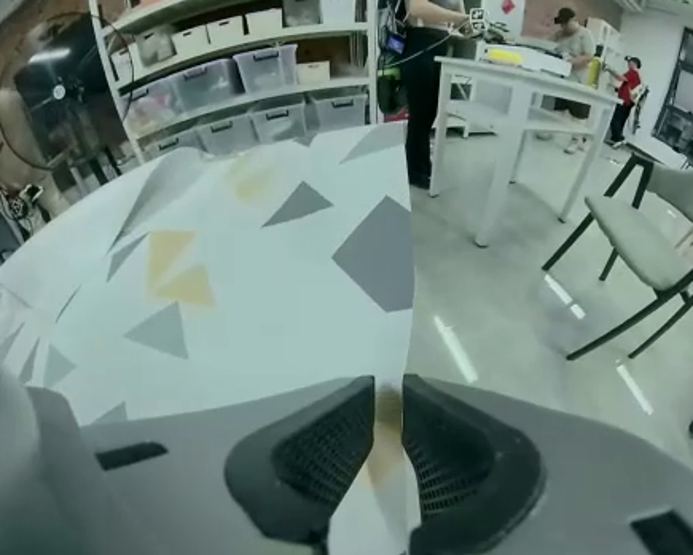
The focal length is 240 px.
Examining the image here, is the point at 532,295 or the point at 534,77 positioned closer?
the point at 534,77

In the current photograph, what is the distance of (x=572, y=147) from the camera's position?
72.79 inches

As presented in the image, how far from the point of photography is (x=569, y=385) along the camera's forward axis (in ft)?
1.97

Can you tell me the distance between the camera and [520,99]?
0.55 meters

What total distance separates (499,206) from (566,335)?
0.62 metres

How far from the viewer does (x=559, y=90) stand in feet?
1.64

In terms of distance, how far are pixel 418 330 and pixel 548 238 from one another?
3.175ft

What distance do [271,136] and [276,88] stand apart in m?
0.38

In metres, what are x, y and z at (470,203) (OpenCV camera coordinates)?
(0.759, -0.457, 1.313)

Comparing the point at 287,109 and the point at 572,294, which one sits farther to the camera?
the point at 287,109

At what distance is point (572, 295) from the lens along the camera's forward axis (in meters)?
0.81

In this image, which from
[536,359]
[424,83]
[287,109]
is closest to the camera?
[536,359]

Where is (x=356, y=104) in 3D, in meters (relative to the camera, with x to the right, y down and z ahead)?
(0.038, -1.389, 1.675)

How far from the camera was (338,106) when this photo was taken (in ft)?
5.46

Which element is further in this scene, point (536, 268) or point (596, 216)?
point (536, 268)

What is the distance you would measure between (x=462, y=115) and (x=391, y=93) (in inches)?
24.13

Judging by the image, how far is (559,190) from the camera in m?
1.33

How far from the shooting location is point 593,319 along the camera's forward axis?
714 mm

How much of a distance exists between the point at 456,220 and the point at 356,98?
1.32m

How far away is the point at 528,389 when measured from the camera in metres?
0.64

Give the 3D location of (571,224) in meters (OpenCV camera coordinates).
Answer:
(1.386, -0.319, 1.088)

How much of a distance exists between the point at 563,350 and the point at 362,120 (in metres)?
2.10

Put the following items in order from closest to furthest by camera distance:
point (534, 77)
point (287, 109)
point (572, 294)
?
point (534, 77)
point (572, 294)
point (287, 109)
